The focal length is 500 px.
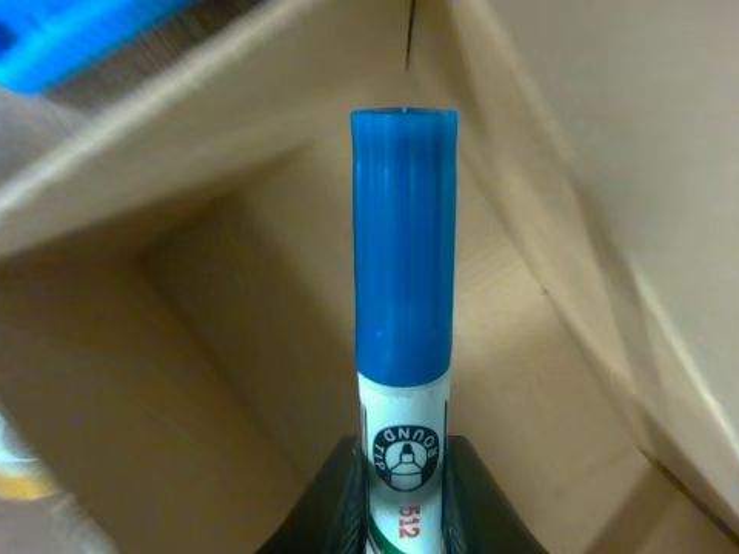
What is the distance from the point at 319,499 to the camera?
0.068 metres

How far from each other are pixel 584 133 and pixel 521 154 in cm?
2.3

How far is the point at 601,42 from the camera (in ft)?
0.340

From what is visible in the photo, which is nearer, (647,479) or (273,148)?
(273,148)

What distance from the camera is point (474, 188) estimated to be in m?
0.194

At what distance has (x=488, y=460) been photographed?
210 mm

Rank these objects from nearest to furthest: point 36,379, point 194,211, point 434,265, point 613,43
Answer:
point 434,265 < point 613,43 < point 36,379 < point 194,211

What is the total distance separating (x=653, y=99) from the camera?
108 mm

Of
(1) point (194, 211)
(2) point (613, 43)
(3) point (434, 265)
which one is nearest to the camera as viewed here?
(3) point (434, 265)

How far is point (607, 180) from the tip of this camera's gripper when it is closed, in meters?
0.068

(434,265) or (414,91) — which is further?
(414,91)

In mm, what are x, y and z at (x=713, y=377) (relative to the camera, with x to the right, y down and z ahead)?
(73, 21, 100)

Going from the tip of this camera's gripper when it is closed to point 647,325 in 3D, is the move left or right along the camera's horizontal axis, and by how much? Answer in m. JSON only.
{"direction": "right", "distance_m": 0.056}

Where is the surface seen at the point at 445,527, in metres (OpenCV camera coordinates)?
(0.013, 0.042, 0.083)

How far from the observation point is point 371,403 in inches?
3.11

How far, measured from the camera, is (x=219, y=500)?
16.2cm

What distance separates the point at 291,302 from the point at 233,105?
0.317 feet

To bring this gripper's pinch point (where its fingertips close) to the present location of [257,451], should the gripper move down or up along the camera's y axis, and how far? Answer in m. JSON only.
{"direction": "down", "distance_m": 0.036}

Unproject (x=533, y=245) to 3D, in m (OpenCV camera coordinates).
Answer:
(0.059, -0.011, 0.175)

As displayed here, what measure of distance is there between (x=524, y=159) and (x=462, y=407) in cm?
12.0

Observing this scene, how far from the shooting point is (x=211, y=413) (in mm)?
191

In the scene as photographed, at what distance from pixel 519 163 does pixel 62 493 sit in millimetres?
132

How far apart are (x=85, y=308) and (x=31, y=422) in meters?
0.049

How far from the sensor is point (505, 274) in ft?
0.653

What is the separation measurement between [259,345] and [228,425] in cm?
3.3

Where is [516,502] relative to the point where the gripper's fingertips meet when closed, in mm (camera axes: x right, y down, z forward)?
(57, 63, 117)
